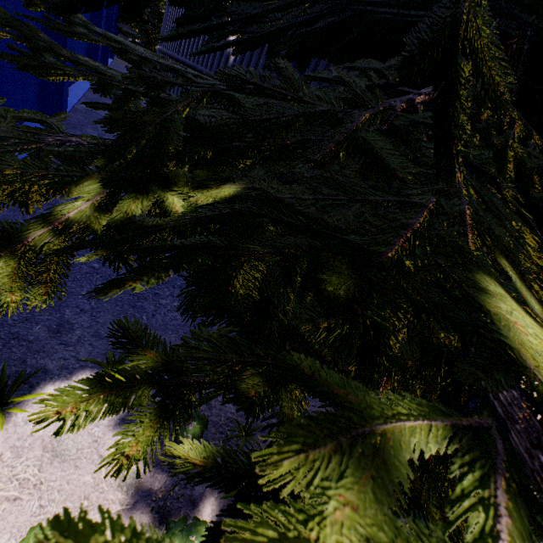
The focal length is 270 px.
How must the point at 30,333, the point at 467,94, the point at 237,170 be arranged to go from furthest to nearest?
the point at 30,333 → the point at 237,170 → the point at 467,94

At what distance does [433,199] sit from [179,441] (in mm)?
2733

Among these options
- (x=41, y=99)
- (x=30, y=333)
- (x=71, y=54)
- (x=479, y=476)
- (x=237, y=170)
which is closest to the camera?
(x=479, y=476)

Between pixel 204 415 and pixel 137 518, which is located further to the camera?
pixel 204 415

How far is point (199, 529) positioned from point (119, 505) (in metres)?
0.63

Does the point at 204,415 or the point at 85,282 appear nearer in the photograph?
the point at 204,415

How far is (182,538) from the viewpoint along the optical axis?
181cm

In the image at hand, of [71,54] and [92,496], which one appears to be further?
[71,54]

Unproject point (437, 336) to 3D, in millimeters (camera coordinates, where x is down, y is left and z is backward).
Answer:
(358, -914, -1496)

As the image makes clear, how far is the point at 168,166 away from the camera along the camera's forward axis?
1.74 metres

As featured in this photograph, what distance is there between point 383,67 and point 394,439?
3.75 metres

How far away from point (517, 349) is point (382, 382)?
933 millimetres

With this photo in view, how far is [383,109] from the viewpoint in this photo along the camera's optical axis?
2.42 metres

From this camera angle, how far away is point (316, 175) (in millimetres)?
1604

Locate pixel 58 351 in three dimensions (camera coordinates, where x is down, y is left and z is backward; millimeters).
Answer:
(786, 2092, -2662)

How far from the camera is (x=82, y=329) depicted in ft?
9.70

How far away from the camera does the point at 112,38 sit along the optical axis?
2.47 meters

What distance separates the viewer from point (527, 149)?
1.84 meters

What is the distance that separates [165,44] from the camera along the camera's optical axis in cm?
697

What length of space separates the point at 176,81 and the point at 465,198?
7.42ft

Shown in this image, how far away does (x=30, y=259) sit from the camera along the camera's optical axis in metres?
1.41

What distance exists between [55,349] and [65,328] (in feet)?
0.92

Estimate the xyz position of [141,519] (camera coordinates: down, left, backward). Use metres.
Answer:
(1.80, 0.95, -1.97)
